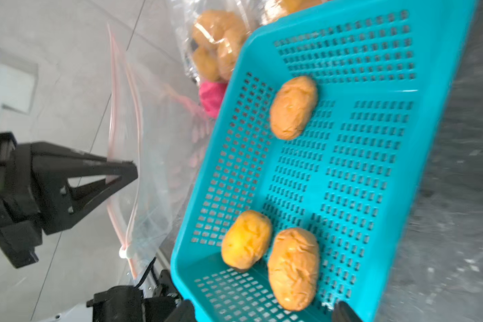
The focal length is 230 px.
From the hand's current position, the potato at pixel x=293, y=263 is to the right.
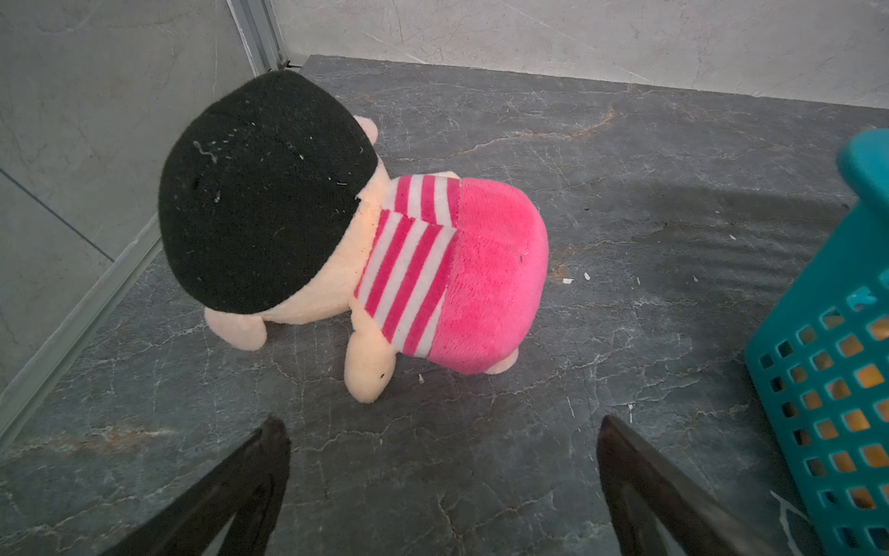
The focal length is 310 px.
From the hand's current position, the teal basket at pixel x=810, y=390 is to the right.
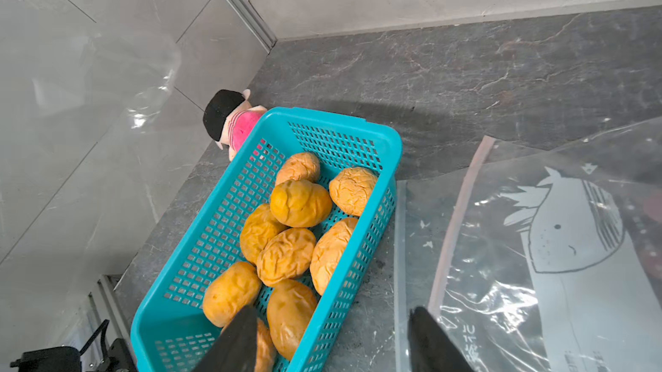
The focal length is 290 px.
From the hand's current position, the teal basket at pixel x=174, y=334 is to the left.
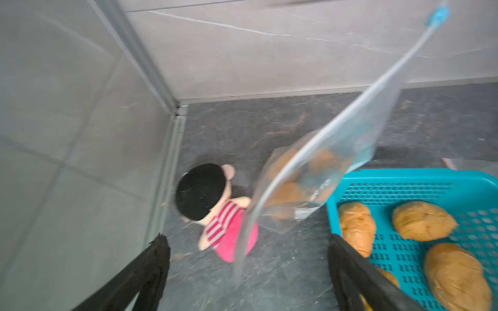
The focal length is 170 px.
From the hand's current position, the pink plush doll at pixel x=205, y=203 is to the left.
